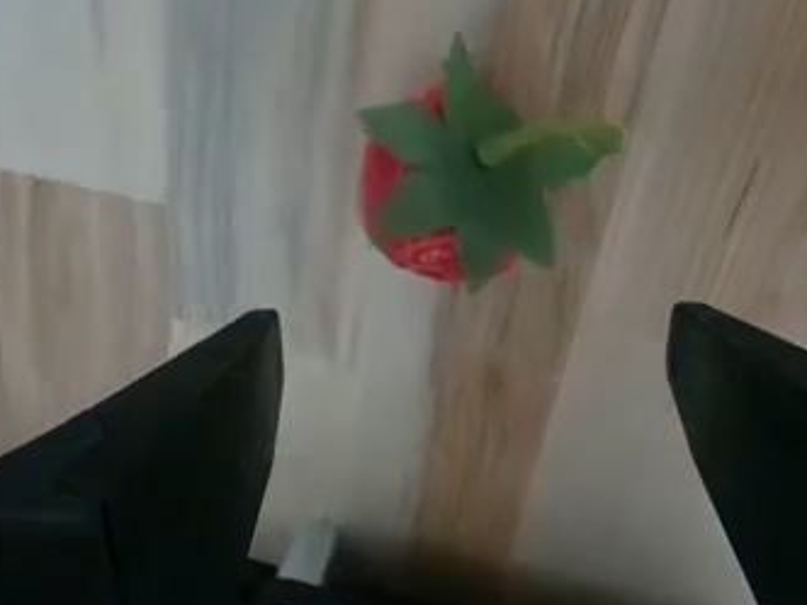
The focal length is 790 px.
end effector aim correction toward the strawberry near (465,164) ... 0.0cm to the left / 2.0cm up
